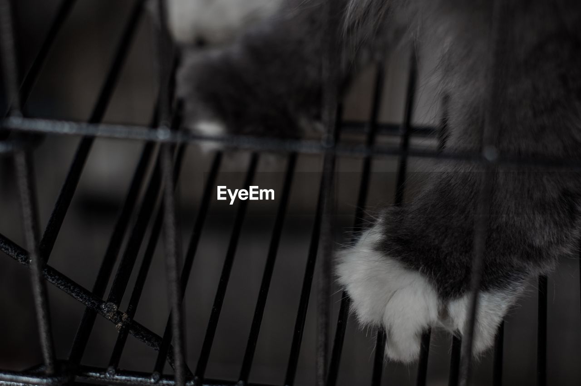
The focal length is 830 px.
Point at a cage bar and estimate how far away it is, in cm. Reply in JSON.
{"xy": [268, 271], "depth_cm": 28.3}
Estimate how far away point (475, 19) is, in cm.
25.5
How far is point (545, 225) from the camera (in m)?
0.272
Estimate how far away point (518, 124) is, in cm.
26.0
